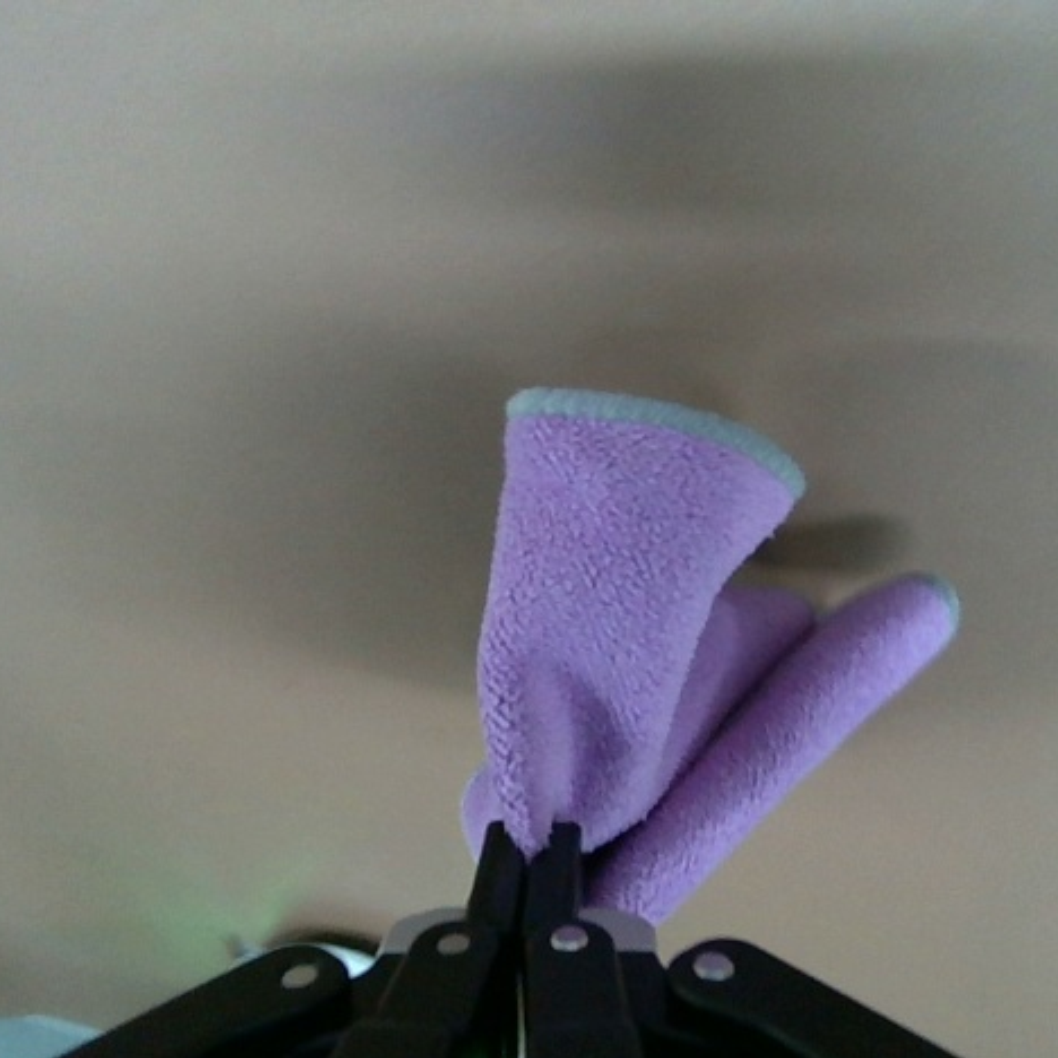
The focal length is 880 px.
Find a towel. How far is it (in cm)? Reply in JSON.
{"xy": [661, 699], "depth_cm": 16.3}
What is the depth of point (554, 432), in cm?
15.7
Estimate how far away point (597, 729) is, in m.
0.159
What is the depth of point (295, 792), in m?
0.410
